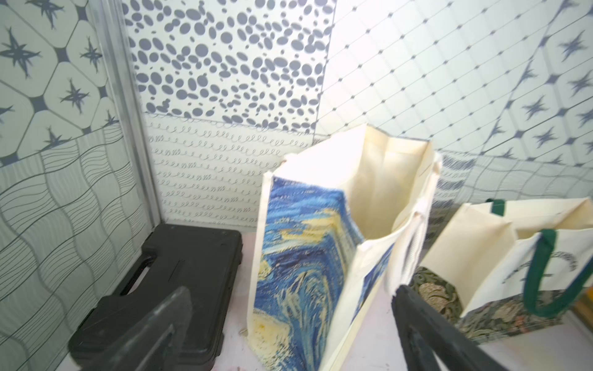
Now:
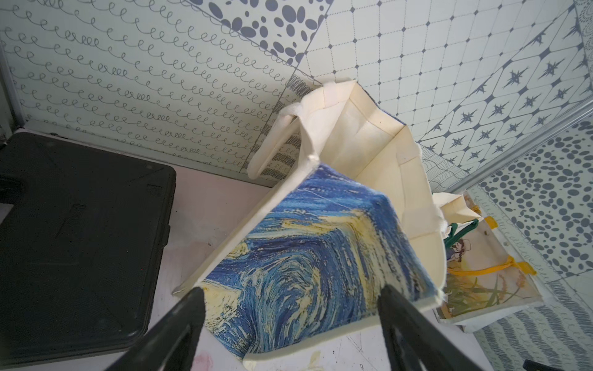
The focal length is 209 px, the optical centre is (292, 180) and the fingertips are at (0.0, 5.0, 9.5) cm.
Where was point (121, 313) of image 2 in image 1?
[197, 333]
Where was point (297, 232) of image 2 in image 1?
[298, 243]
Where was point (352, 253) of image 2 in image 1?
[336, 248]
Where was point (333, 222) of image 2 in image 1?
[317, 225]
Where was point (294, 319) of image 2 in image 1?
[320, 335]
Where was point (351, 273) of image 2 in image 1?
[339, 266]
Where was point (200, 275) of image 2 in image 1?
[249, 304]
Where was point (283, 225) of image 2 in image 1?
[282, 237]
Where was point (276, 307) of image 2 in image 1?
[310, 331]
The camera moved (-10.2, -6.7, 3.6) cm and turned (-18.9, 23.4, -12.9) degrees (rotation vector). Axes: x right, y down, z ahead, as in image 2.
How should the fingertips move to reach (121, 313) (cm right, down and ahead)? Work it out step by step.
Same point in image 1: (197, 333)
Lens distortion: small
Corrected for the turn = (197, 333) rotated by (18.9, -23.4, 12.9) degrees = (61, 240)
Shift in y = 240 - 313 = -73 px
Pixels from centre = 240 - 180 = 60 px
Depth = (focal length · move down - pixels from centre · move ahead) / shift = (209 · (-6.7) - 60 · 3.6) / (-73) = (-1400.3 - 216) / (-73) = -1616.3 / (-73) = 22.1 cm
Right of the camera ≈ -18.1 cm
Down from the camera ≈ 13.2 cm
From the fingertips = (right, down, depth) - fingertips = (-18.1, 13.2, 22.1) - (0.0, 5.0, 9.5) = (-18.1, 8.2, 12.6) cm
Is that point where the fingertips would close? no
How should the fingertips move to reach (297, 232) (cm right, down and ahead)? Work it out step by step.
Same point in image 1: (298, 243)
Lens distortion: small
Corrected for the turn = (298, 243) rotated by (18.9, -23.4, 12.9) degrees = (203, 164)
Shift in x = 203 - 297 = -94 px
Pixels from centre = 203 - 292 = -89 px
Depth = (focal length · move right - pixels from centre · move ahead) / shift = (209 · (-10.2) - (-89) · 3.6) / (-94) = (-2131.8 - (-320.4)) / (-94) = -1811.4 / (-94) = 19.3 cm
Right of the camera ≈ 0.5 cm
Down from the camera ≈ 4.6 cm
From the fingertips = (right, down, depth) - fingertips = (0.5, 4.6, 19.3) - (0.0, 5.0, 9.5) = (0.5, -0.4, 9.8) cm
Is that point where the fingertips would close? no
